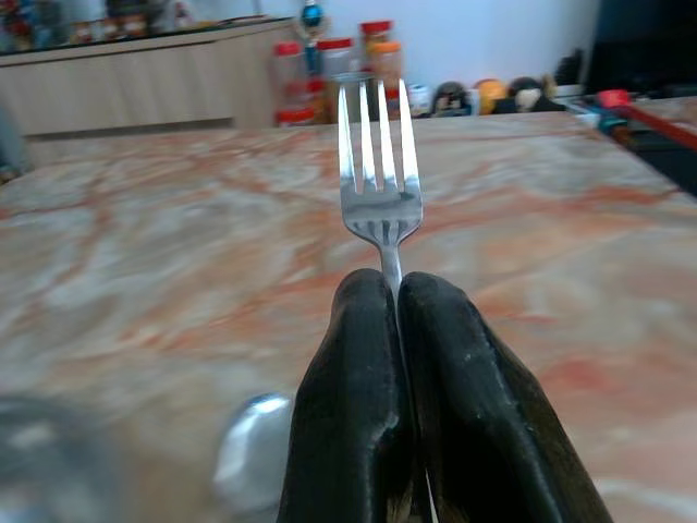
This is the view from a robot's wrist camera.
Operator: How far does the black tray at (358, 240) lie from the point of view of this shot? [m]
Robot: not in the image
